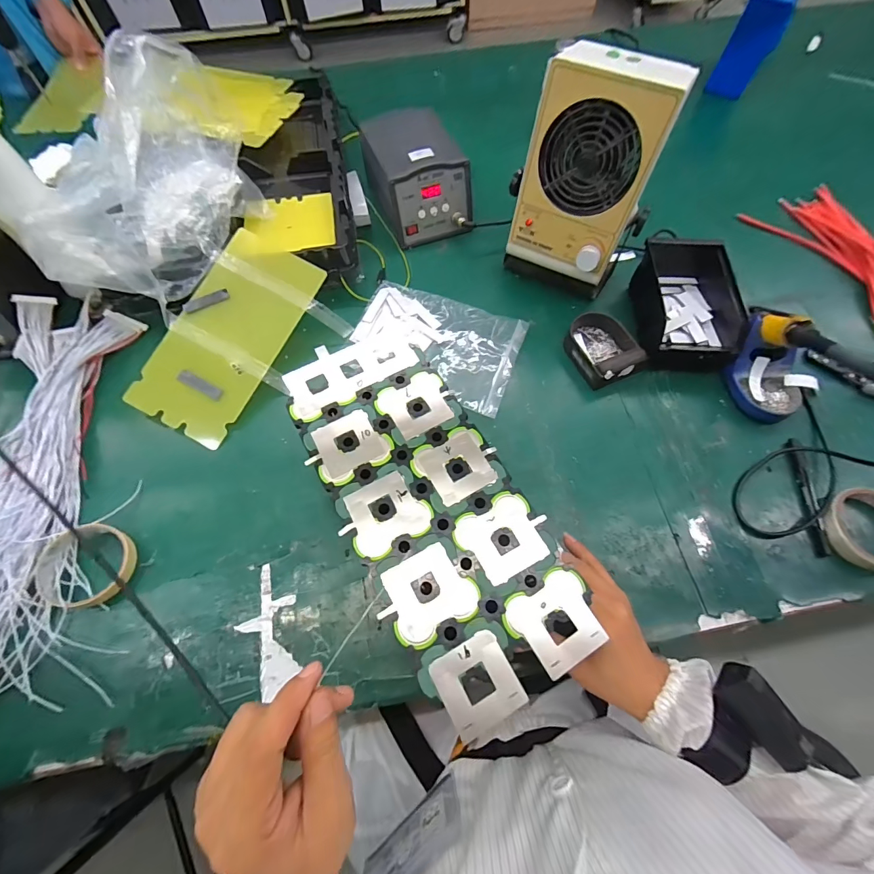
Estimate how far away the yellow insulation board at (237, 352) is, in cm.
51.9
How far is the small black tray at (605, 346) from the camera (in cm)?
53.7
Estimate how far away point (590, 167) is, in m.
0.45
